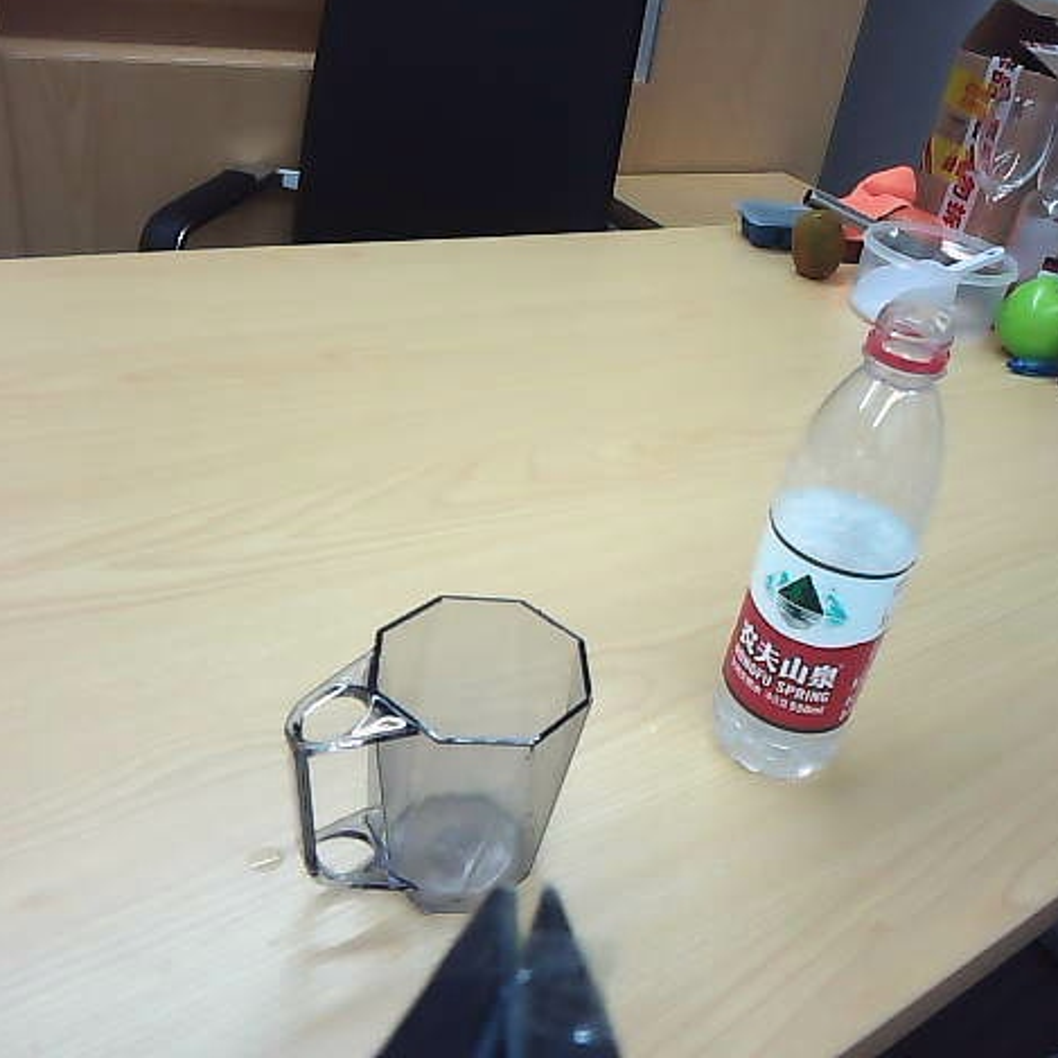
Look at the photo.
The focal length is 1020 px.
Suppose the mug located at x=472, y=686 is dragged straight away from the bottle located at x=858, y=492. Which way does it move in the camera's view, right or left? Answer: left
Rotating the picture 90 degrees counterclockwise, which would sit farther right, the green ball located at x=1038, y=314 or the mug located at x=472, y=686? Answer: the mug
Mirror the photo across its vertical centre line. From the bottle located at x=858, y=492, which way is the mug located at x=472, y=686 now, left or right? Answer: right
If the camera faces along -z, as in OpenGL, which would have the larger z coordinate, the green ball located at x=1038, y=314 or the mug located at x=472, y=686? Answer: the mug
